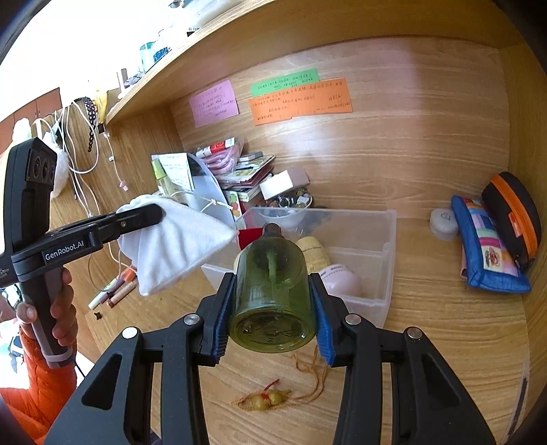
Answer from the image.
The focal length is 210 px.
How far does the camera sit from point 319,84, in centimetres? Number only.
30.5
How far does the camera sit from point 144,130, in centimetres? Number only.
43.6
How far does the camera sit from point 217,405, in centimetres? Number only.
16.9
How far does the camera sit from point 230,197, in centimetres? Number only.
41.0
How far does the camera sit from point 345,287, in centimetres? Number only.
20.7
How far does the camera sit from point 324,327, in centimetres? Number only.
7.8
